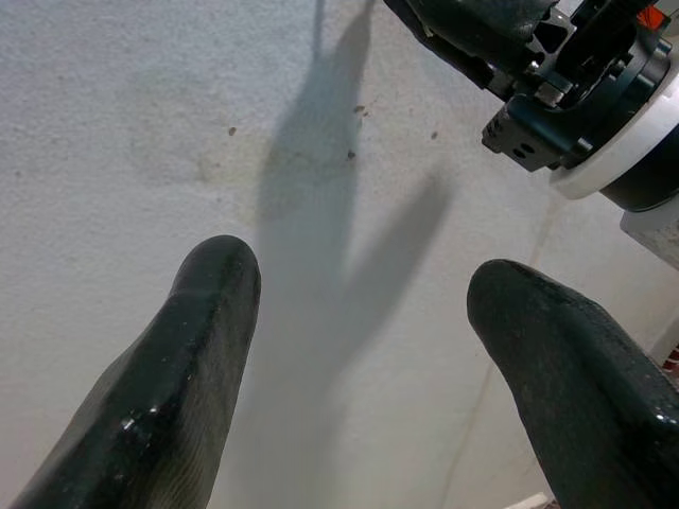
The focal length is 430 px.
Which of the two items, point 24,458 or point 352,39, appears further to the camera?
point 24,458

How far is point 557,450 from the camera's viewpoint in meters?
0.072

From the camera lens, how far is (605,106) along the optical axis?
140mm

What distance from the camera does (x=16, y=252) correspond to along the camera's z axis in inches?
8.83

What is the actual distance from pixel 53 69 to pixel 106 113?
26 mm

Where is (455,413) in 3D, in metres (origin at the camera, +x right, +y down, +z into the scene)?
(0.127, 0.179, 0.488)

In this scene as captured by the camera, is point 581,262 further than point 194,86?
Yes

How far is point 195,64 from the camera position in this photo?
0.201 m

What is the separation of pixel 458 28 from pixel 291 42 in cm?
9.9

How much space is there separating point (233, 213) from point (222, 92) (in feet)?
0.230

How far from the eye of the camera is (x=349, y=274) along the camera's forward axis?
31.5 cm

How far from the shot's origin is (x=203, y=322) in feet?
0.221

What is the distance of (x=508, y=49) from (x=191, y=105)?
0.482 feet

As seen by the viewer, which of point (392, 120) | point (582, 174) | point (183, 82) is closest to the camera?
point (582, 174)

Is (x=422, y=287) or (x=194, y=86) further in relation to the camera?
(x=422, y=287)

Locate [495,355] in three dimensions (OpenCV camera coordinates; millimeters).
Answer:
(35, 23, 98)

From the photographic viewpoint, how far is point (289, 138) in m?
0.239

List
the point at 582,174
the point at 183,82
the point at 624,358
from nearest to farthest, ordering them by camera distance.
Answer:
the point at 624,358, the point at 582,174, the point at 183,82

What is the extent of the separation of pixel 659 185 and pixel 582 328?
112 mm

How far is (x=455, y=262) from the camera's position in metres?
0.343

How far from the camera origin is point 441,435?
512 mm

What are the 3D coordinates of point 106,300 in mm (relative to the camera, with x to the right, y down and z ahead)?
(-144, 27, 259)
